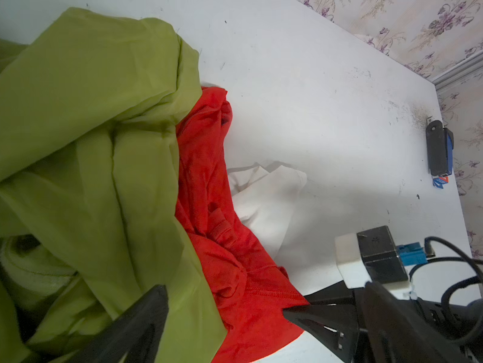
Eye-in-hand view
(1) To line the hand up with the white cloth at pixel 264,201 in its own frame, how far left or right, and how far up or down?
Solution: 0.2 cm to the left, 6.7 cm down
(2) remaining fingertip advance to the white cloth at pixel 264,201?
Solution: about 18.1 cm
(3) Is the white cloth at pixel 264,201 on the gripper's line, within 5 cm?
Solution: no
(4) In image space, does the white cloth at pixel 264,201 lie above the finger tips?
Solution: yes
